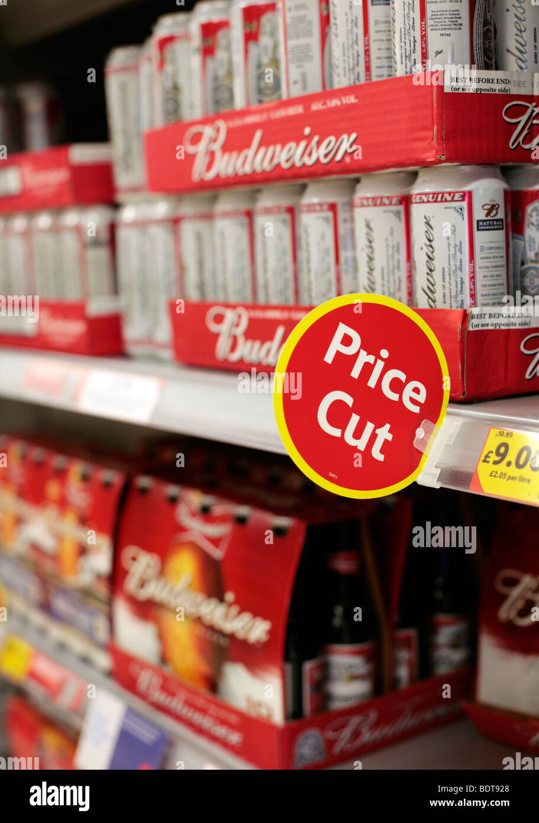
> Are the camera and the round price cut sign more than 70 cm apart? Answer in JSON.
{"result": true}
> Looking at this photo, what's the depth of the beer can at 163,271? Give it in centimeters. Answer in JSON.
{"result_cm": 140}
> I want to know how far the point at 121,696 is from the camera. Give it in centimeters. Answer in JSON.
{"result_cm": 141}
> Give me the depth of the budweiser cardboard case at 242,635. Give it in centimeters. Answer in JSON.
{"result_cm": 125}
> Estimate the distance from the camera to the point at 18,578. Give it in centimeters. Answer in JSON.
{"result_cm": 167}
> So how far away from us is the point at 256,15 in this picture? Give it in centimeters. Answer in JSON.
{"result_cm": 122}
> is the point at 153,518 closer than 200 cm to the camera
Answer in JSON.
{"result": true}
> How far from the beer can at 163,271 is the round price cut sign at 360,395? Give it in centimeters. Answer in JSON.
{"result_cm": 46}
